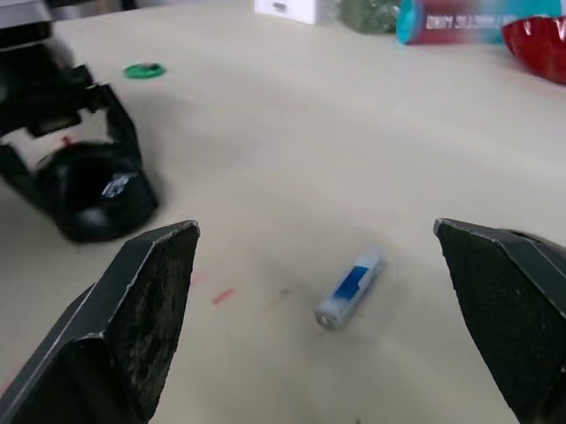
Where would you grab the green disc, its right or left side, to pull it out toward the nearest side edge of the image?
Left
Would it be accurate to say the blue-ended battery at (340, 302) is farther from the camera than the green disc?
No
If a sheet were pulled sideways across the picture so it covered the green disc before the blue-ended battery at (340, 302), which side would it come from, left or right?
Left
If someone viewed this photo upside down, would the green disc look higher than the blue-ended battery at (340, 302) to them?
No
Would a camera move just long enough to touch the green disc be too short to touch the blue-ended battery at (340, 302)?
No
